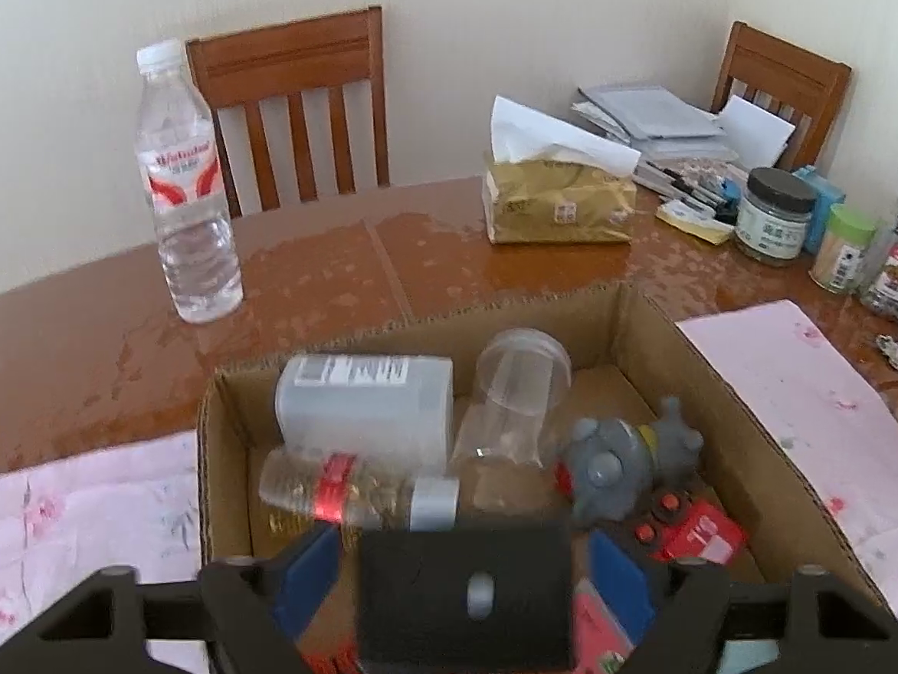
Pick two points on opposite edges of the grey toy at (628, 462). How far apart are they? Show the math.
Physical size ≈ 7.4 cm
Endpoints: (557, 480), (703, 444)
Apparent size = √((703 − 557)² + (480 − 444)²) = 150 px
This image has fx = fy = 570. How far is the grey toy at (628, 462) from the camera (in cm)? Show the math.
Distance = focal length × physical size / apparent size = 570 × 7.4 / 150 = 28.1 cm
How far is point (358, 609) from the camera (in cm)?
13.6
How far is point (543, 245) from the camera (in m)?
0.49
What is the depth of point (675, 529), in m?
0.24
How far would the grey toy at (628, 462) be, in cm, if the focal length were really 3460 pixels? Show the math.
Distance = focal length × physical size / apparent size = 3460 × 7.4 / 150 = 170.7 cm
